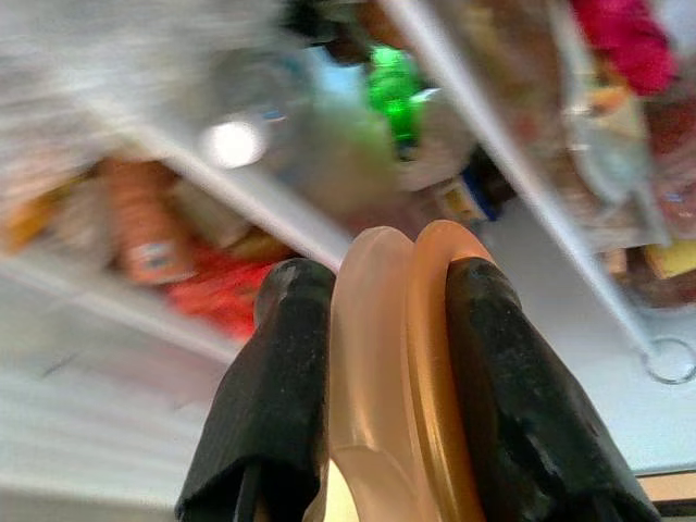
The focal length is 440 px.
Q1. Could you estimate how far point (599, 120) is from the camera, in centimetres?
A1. 23.8 cm.

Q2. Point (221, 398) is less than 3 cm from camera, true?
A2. No.

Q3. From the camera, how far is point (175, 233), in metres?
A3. 0.402 m.

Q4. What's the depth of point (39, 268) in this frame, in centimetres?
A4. 35.4 cm.

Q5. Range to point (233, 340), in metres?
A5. 0.461 m.

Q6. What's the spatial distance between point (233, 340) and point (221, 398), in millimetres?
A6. 418 mm.

